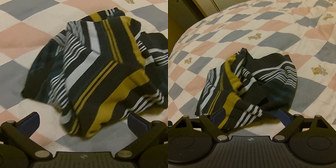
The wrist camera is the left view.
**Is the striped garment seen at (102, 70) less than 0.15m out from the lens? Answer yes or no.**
no

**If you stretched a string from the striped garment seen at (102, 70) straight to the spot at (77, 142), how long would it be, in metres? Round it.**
0.17m

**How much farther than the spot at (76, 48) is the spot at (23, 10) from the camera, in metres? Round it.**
0.09m

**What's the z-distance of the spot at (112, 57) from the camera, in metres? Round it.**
0.28m

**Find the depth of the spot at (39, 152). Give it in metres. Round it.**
0.06m

